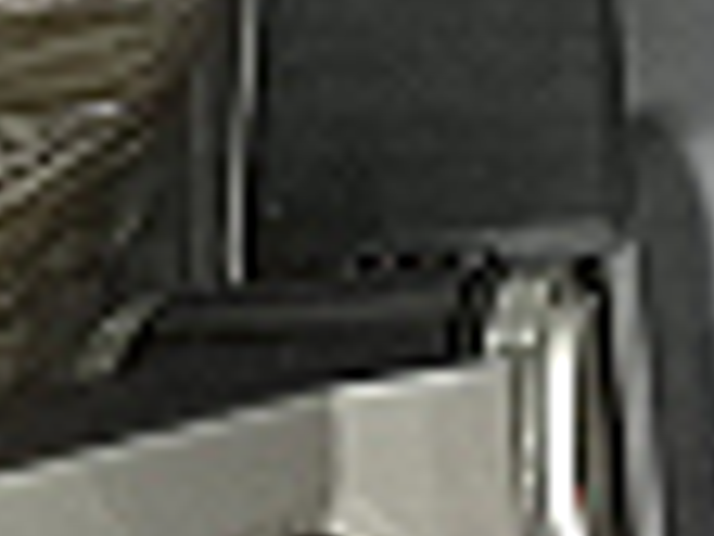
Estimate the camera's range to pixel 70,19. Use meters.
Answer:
0.307 m
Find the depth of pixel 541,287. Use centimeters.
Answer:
34.4 cm
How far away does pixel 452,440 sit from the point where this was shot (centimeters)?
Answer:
30.5 cm
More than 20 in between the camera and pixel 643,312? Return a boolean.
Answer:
false
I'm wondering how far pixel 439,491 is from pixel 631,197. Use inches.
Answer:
6.0 in
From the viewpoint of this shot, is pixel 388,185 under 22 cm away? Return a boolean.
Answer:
false
